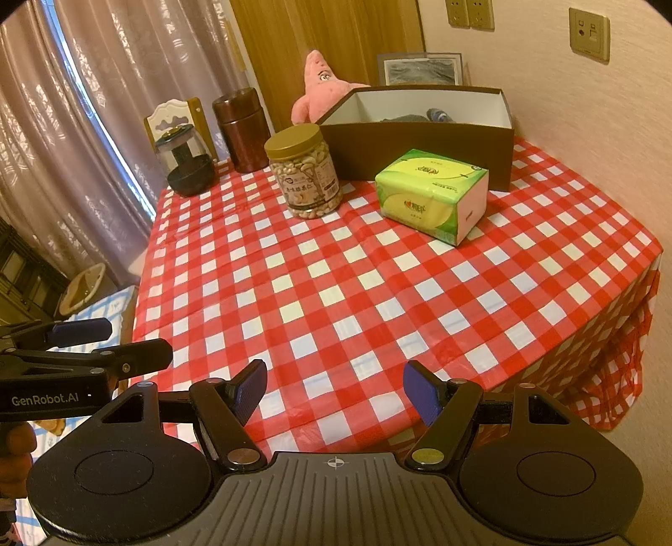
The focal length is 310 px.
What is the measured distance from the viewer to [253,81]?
68.6cm

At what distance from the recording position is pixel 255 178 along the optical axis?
670mm

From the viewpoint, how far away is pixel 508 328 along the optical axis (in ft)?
1.006

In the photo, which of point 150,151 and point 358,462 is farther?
point 150,151

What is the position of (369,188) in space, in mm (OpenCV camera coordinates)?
(60, -180, 536)

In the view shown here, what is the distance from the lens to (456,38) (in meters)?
0.574

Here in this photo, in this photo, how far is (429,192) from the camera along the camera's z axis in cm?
36.4

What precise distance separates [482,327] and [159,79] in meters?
1.713

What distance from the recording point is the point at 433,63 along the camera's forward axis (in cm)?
61.0

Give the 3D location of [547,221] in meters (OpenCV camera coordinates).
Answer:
(0.324, -0.104, 0.392)

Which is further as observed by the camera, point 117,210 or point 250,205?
point 117,210

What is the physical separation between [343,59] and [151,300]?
0.762 m

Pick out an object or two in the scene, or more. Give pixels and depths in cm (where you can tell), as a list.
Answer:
- brown open box (423,147): 45.3 cm
- pink star plush (321,85): 64.2 cm
- dark glass jar (187,164)
- brown canister (240,130): 62.0 cm
- green tissue pack (432,195): 36.3 cm

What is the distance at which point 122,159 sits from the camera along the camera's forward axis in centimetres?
132.5

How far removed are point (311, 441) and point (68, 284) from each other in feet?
7.576

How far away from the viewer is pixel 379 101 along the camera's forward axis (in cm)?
63.3

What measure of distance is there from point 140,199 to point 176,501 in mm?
1929
